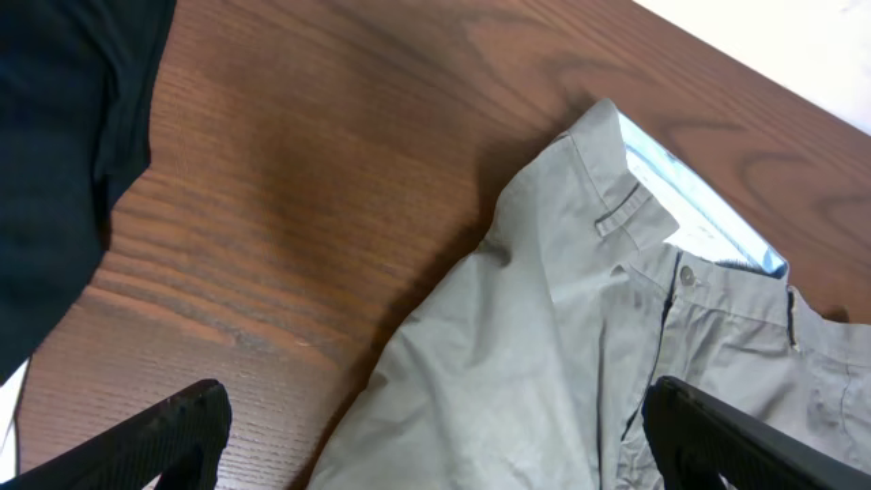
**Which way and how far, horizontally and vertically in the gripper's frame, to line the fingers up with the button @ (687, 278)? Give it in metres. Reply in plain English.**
The sideways and vertical offset from the gripper's axis to the button @ (687, 278) is 0.194 m to the right and 0.102 m down.

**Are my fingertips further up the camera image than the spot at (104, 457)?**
Yes.

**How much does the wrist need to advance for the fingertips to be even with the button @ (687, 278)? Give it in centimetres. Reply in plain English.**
To be level with the button @ (687, 278), the gripper must still advance 22.7 cm.

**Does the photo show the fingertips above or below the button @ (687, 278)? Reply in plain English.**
The fingertips appear below the button @ (687, 278) in the photo.

